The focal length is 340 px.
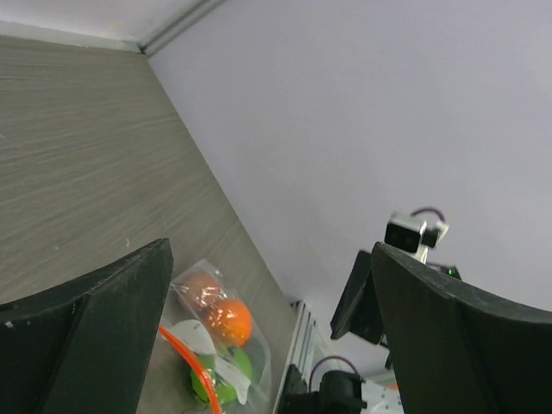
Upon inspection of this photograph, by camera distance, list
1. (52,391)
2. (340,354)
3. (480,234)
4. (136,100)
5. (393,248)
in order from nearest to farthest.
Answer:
1. (52,391)
2. (393,248)
3. (136,100)
4. (480,234)
5. (340,354)

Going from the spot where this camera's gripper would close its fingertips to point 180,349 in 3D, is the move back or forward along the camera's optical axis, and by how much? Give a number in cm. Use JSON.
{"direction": "forward", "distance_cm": 17.8}

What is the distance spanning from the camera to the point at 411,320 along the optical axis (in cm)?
10.5

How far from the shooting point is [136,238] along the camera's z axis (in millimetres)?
488

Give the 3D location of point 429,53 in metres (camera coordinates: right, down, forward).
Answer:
(0.297, -0.300, 0.651)

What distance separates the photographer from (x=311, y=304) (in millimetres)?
916

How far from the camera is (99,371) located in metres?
0.088

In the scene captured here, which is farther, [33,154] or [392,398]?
[392,398]

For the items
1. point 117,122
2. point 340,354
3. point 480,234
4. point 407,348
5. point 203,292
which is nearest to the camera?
point 407,348

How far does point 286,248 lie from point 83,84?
0.563m

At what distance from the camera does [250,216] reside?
0.857 meters

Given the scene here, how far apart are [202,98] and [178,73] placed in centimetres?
7.8

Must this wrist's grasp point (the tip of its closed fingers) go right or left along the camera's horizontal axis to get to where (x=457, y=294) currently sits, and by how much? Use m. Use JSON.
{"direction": "right", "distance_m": 0.049}

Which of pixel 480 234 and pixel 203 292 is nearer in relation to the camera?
pixel 203 292

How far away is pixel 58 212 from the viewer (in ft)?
1.303

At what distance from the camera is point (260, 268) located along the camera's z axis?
0.782m

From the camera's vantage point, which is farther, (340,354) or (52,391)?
(340,354)

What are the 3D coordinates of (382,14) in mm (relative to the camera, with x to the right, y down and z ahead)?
(205, -374, 645)

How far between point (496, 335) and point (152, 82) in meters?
0.754

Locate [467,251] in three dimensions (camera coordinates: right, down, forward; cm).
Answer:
(44.1, 9.9, 77.2)

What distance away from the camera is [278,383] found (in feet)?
2.148

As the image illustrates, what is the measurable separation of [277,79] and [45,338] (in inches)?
28.76

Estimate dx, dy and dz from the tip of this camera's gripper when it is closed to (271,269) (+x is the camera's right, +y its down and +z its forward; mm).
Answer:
(-11, 145, 751)

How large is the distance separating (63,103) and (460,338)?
54.8 cm

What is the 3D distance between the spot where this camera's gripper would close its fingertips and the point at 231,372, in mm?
283

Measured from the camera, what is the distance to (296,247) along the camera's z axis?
2.829 ft

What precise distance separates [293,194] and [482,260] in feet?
1.517
